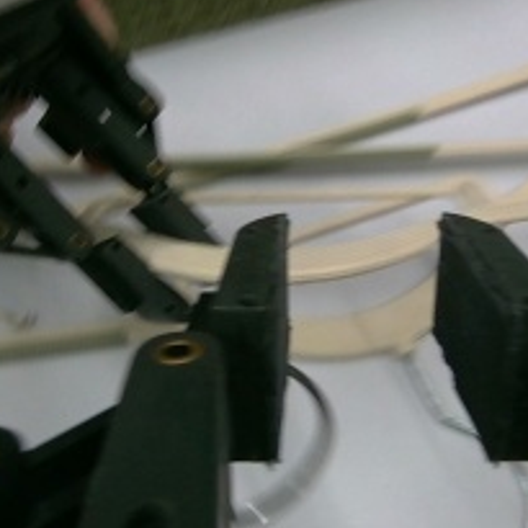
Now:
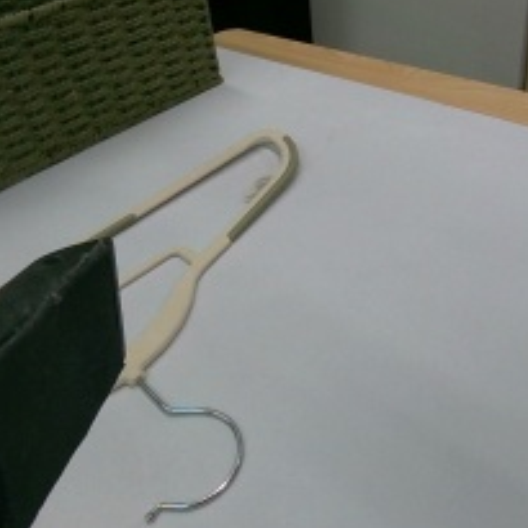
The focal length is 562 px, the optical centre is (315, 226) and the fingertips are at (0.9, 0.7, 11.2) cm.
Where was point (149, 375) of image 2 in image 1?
[419, 355]
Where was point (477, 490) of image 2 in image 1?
out of view
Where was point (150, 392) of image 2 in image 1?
[418, 382]
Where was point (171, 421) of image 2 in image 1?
[439, 428]
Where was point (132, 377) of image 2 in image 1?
[404, 345]
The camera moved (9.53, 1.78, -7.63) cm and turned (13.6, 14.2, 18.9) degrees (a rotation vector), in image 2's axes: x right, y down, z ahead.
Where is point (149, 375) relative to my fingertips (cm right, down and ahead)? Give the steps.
Same point in image 1: (419, 355)
Lens distortion: small
With the camera's turn undone = (419, 355) rotated by (-13.6, -14.2, -18.9) degrees = (344, 478)
Parallax in x = 344 - 149 = 195 px
Pixels from centre = 344 - 315 = 29 px
Depth = (focal length * move right - pixels from centre * move ahead) / parallax = (562 * 9.53 - 29 * (-7.63)) / 195 = (5355.86 - (-221.27)) / 195 = 5577.13 / 195 = 28.6 cm
Right of the camera = (x - centre x) * depth / focal length = (149 - 315) * 28.6 / 562 = -8.4 cm
Down from the camera = (y - centre y) * depth / focal length = (375 - 226) * 28.6 / 562 = 7.6 cm
From the fingertips = (right, down, depth) - fingertips = (-8.4, 7.6, 28.6) - (0.9, 0.7, 11.2) = (-9.3, 6.9, 17.4) cm
Between the fingers? no
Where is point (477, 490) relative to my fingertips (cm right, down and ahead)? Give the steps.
Same point in image 1: out of view, so can't triangulate
Estimated depth ~ 22.0 cm
Right of the camera = (x - centre x) * depth / focal length = (477 - 315) * 22.0 / 562 = 6.3 cm
Down from the camera = (y - centre y) * depth / focal length = (490 - 226) * 22.0 / 562 = 10.3 cm
From the fingertips = (right, down, depth) - fingertips = (6.3, 10.3, 22.0) - (0.9, 0.7, 11.2) = (5.4, 9.6, 10.8) cm
Between the fingers? no
